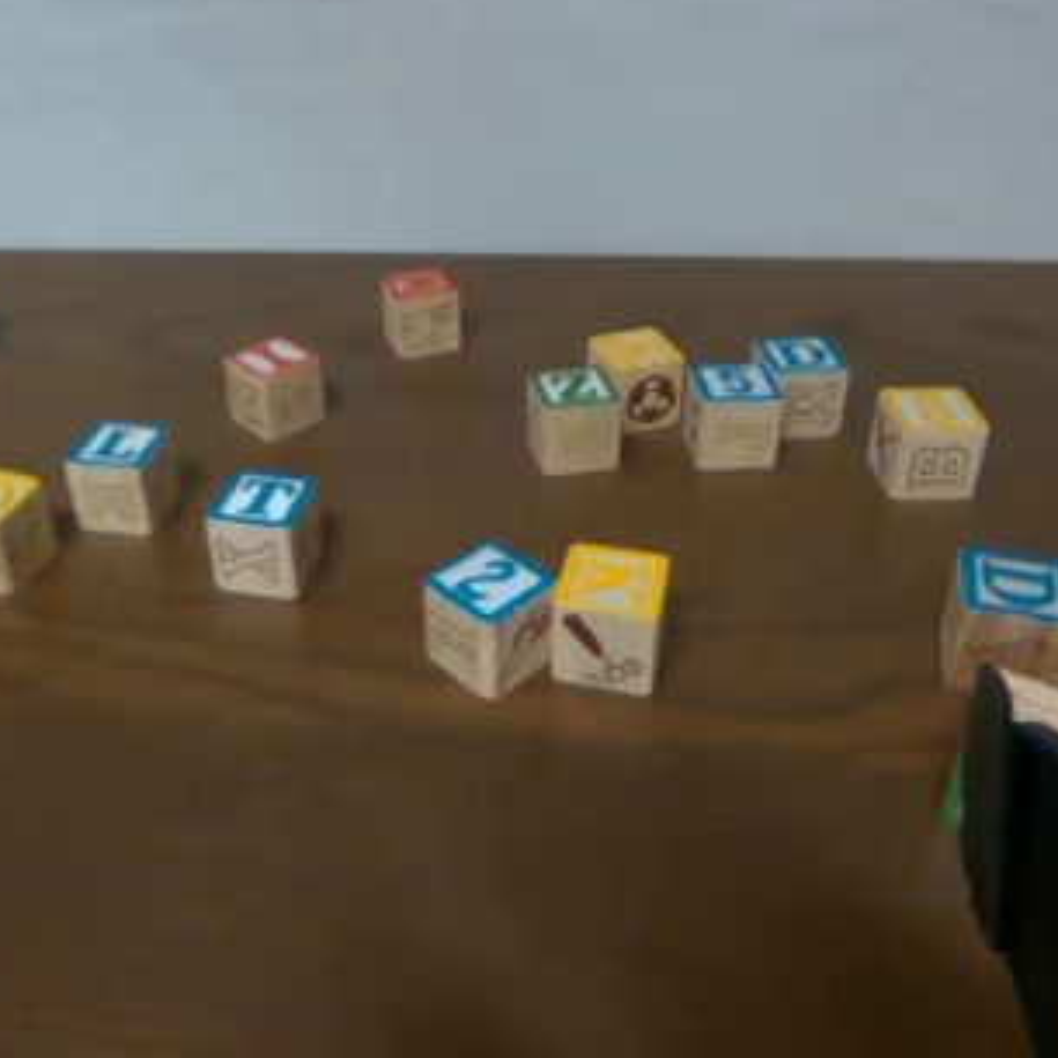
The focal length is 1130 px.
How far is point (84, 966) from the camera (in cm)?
26.9
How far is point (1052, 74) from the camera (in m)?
0.536
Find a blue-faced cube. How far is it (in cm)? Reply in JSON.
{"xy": [806, 362], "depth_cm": 43.9}
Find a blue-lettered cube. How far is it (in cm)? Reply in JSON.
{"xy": [1014, 591], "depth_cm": 32.0}
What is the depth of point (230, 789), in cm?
31.3
